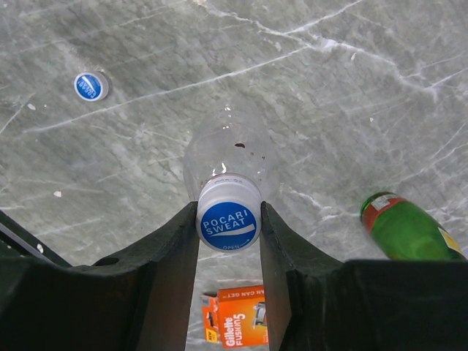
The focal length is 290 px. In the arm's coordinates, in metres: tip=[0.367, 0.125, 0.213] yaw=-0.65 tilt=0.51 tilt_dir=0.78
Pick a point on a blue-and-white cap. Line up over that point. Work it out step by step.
Blue-and-white cap: pixel (229, 201)
Going straight down, the gripper lands at: (229, 209)
Gap right in the image ≈ 0.000 m
Gap up in the image ≈ 0.016 m
Image right, in the arm's axes = (cos(yaw), sin(yaw)) = (cos(-0.65), sin(-0.65)) = (0.796, -0.605)
Image up, in the arm's axes = (-sin(yaw), cos(yaw)) = (0.605, 0.796)
Move = gap right · image right + gap up · image up = 0.000 · (0.796, -0.605) + 0.016 · (0.605, 0.796) = (0.010, 0.013) m
Goal = tip + move = (0.367, 0.125) + (0.010, 0.013) = (0.377, 0.138) m
Length of the move = √(0.010² + 0.013²) = 0.016 m
Already lined up (within 0.02 m)? 0.016 < 0.02, so yes
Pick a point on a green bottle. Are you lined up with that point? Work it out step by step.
Green bottle: pixel (405, 232)
Going straight down, the gripper lands at: (229, 209)
Gap right in the image ≈ 0.192 m
Gap up in the image ≈ -0.101 m
Image right, in the arm's axes = (cos(yaw), sin(yaw)) = (cos(-0.65), sin(-0.65)) = (0.796, -0.605)
Image up, in the arm's axes = (-sin(yaw), cos(yaw)) = (0.605, 0.796)
Move = gap right · image right + gap up · image up = 0.192 · (0.796, -0.605) + (-0.101) · (0.605, 0.796) = (0.092, -0.197) m
Goal = tip + move = (0.367, 0.125) + (0.092, -0.197) = (0.459, -0.072) m
Length of the move = √(0.092² + (-0.197)²) = 0.217 m
Lined up (within 0.02 m)? 0.217 ≥ 0.02, so no
